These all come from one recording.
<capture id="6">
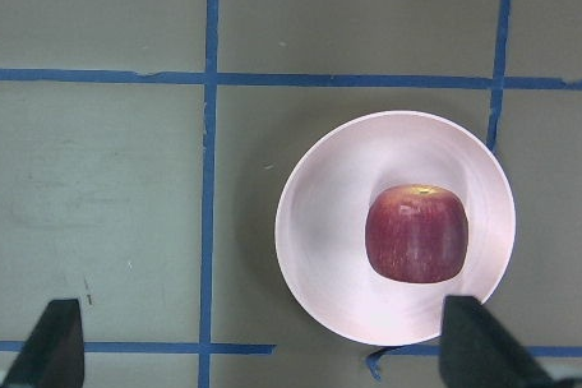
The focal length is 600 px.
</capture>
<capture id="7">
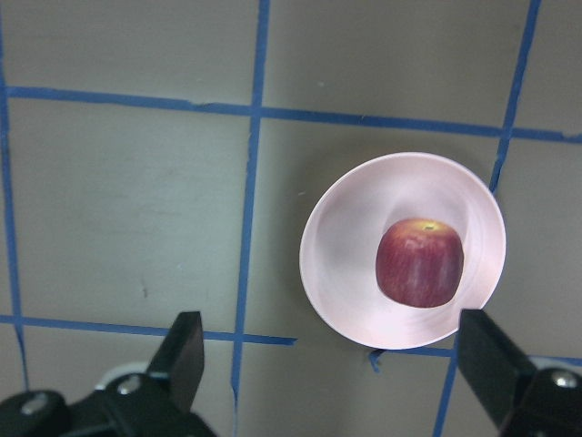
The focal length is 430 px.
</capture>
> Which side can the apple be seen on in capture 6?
right
